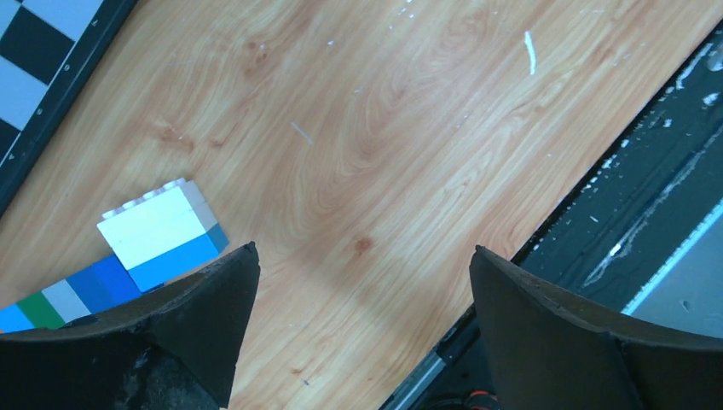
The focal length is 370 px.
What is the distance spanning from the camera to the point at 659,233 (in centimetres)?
34.3

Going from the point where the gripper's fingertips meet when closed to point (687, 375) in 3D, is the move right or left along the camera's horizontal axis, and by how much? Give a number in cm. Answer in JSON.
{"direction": "right", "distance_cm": 4.6}

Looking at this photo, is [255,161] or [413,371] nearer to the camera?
[255,161]

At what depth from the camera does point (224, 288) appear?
112mm

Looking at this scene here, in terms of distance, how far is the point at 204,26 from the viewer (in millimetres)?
266

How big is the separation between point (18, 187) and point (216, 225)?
133 mm

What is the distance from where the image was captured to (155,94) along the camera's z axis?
0.890 feet

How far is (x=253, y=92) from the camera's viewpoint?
27.9 cm

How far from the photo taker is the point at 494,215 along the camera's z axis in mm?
324

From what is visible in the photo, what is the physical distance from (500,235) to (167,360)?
0.30 meters

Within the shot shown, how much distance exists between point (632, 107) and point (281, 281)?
33.9 cm

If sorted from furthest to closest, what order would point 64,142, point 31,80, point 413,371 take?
1. point 413,371
2. point 64,142
3. point 31,80

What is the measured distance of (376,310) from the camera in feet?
1.08

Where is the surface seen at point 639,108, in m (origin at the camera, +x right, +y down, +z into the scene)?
(0.238, -0.088, 0.320)

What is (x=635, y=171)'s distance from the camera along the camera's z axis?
33.1 centimetres

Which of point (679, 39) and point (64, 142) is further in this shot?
point (679, 39)

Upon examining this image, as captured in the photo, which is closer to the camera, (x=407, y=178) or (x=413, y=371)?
(x=407, y=178)

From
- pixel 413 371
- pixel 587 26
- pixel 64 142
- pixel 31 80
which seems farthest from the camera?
pixel 413 371

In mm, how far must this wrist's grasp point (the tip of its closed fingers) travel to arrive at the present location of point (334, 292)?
182

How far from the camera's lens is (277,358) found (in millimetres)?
327

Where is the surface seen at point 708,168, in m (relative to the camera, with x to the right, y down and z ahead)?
(0.313, -0.037, 0.336)

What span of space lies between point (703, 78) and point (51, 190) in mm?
546

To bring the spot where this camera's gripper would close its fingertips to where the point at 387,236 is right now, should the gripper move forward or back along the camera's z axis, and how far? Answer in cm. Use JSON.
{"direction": "forward", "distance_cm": 16.6}

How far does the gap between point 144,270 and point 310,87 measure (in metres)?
0.18

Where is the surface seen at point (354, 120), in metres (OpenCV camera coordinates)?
(-0.011, -0.070, 0.293)

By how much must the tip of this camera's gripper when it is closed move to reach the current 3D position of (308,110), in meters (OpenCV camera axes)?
(-0.045, -0.094, 0.138)

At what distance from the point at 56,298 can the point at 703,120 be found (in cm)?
54.9
